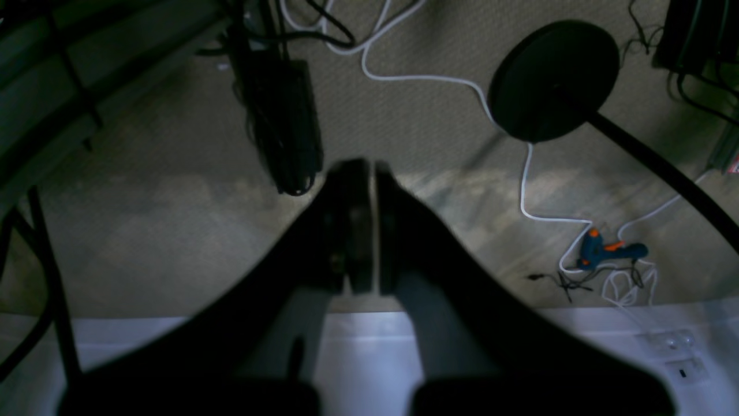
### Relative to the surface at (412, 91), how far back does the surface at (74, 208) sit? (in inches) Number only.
7.2

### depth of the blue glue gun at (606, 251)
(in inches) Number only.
32.1

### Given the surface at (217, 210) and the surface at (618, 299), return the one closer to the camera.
surface at (217, 210)

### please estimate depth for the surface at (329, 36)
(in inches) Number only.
18.1

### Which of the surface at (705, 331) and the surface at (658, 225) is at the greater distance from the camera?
surface at (705, 331)

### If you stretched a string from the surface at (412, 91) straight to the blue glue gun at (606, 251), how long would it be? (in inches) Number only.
27.1

